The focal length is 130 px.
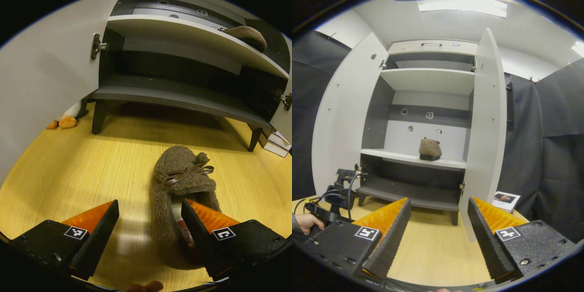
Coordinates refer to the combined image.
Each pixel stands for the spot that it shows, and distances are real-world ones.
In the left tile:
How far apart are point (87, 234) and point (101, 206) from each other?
56mm

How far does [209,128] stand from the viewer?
36.9 cm

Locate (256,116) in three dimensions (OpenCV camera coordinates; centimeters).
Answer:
(30.7, -9.7, 25.5)

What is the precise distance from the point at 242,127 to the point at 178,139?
33.6 centimetres

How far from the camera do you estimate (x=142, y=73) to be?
41.5cm

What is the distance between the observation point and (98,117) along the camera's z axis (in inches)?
10.74

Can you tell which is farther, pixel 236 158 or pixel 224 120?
pixel 224 120

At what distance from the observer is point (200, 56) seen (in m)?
0.325

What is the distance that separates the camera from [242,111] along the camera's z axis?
241 millimetres

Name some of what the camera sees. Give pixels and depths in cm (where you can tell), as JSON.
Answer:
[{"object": "floor", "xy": [79, 170], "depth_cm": 21.8}, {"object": "dark brown ribbon bow", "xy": [187, 170]}]

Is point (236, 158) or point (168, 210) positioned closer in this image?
point (168, 210)

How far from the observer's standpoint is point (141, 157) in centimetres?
25.9

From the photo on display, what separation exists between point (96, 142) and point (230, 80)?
21.32 inches

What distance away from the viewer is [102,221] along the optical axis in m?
0.092

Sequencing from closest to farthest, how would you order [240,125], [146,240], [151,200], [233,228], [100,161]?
[233,228], [146,240], [151,200], [100,161], [240,125]

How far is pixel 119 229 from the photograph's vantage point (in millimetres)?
149

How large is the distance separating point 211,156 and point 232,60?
43.9 centimetres

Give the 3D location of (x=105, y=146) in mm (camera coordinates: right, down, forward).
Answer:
(-87, 1, 272)
